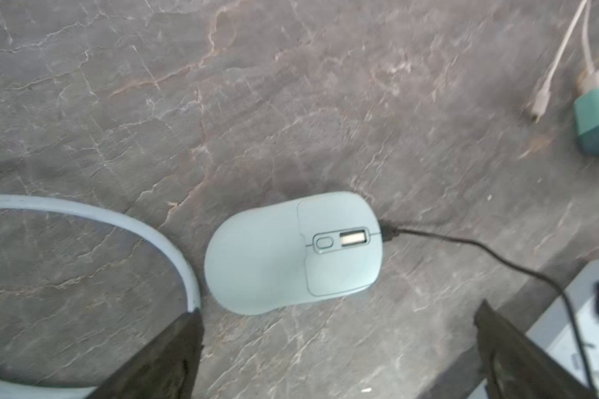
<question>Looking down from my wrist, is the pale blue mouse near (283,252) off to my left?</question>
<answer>Yep.</answer>
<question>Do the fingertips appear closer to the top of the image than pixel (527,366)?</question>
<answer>Yep.</answer>
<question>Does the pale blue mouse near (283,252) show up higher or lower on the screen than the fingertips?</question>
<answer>Higher.</answer>
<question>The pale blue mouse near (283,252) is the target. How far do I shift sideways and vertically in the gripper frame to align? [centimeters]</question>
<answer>Left by 3.0 cm, down by 3.0 cm.</answer>
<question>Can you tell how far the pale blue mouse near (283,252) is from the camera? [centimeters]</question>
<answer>16.3 cm.</answer>
